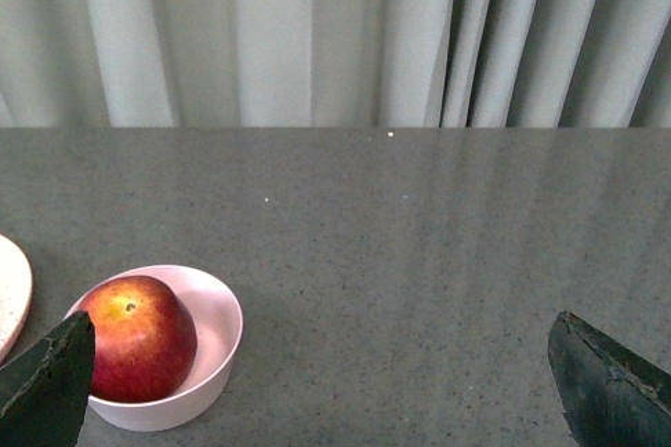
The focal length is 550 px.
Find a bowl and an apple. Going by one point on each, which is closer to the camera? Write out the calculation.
Bowl: at (213, 306), depth ~ 40.2 cm
Apple: at (145, 334), depth ~ 33.1 cm
Comparison: 33.1 < 40.2
Answer: apple
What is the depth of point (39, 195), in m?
0.575
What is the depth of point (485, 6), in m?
0.602
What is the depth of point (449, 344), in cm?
40.4
